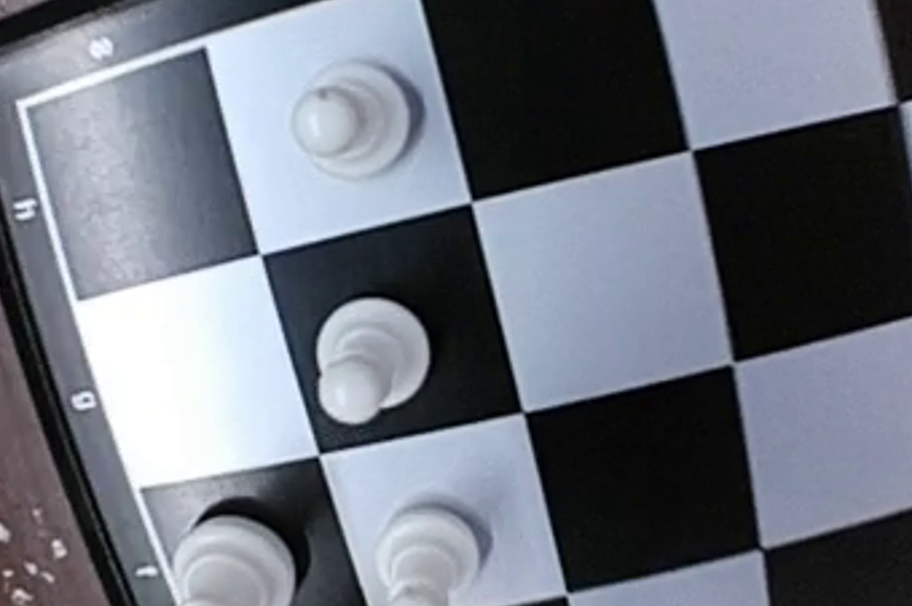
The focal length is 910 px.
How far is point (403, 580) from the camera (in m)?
0.12
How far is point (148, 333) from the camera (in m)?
0.13
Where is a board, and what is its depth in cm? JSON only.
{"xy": [854, 130], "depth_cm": 12.1}
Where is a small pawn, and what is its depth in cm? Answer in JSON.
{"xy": [371, 344], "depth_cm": 12.5}
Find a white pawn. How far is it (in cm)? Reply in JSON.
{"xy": [234, 572], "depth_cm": 12.9}
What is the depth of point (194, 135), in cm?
12.8
